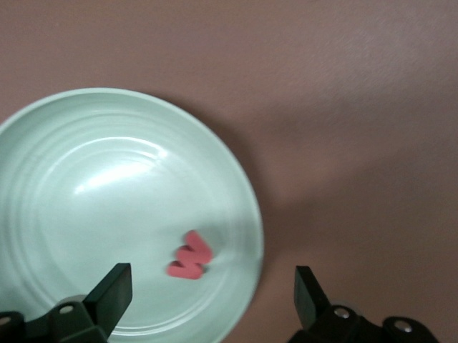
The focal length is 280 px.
<question>sideways move needed to align with the round pale mint-green plate at column 110, row 171? Measure in cm. Use signs: + is left.</question>
<answer>7.6</answer>
<question>The round pale mint-green plate at column 110, row 171 — how far ahead of the fingertips along the approach axis? Measure in cm.</question>
<answer>3.8</answer>
